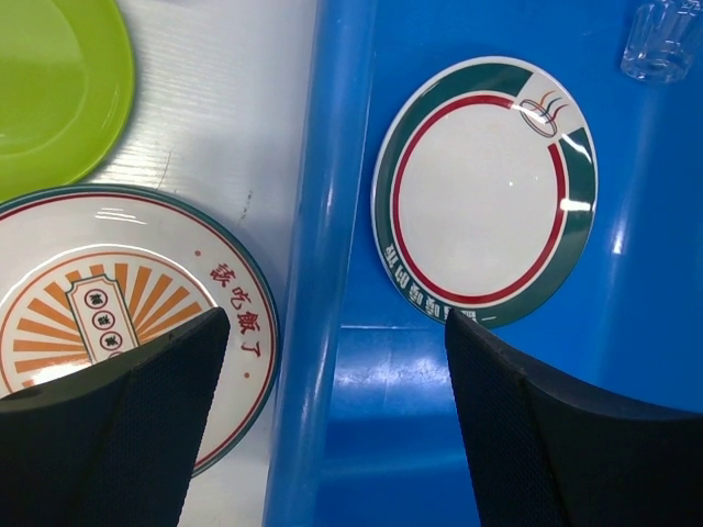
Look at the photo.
> distance camera pixel (53, 94)
Give it in millimeters.
235 mm
> What's the additional depth of pixel (88, 109) compared with pixel (361, 37), in millimeters?
94 mm
> What's the additional depth of pixel (425, 481) compared with pixel (269, 302), in millimeters?
69 mm
> How far is pixel (269, 302) to pixel (425, 481), in millimeters?
202 mm
> How distant is pixel (361, 37) from pixel (427, 21), in millimeters?
187 mm
> What's the range from the camera to pixel (427, 21), in millimeters?
300 mm
> How far into the scene is pixel (465, 286), counting from the camera, in millimeters?
342 mm
